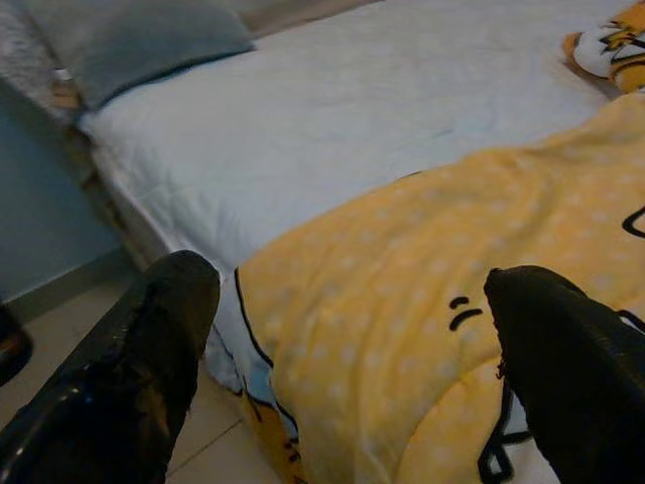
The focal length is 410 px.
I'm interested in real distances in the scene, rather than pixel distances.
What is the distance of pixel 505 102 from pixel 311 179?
0.286m

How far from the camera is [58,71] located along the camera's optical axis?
33.22 inches

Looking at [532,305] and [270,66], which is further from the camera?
[270,66]

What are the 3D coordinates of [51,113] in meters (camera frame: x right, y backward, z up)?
(-0.564, -0.847, 0.265)

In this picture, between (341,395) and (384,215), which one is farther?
(384,215)

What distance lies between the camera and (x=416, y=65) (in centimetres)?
70.9

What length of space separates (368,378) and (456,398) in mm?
53

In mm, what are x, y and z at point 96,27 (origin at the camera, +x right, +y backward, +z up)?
(-467, -838, 440)

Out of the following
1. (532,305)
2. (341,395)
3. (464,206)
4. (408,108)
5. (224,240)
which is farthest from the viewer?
(408,108)

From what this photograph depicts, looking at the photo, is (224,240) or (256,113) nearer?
(224,240)

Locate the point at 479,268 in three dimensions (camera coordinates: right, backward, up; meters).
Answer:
(0.104, -0.269, -0.019)

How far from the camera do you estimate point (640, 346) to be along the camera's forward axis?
64 mm

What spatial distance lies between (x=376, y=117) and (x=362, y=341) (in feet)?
1.222

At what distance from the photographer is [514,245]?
27.9 cm

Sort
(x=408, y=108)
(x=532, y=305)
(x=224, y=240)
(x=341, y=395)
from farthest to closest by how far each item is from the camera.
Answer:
(x=408, y=108) > (x=224, y=240) > (x=341, y=395) > (x=532, y=305)

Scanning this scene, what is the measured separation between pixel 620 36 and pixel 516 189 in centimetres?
33.0

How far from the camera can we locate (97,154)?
830 mm

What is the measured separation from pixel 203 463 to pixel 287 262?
675 mm

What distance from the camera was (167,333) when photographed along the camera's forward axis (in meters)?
0.074

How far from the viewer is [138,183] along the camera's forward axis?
1.996ft

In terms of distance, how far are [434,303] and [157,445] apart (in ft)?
0.710

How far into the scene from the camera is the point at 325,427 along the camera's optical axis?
26.6 centimetres

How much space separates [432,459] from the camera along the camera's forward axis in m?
0.215
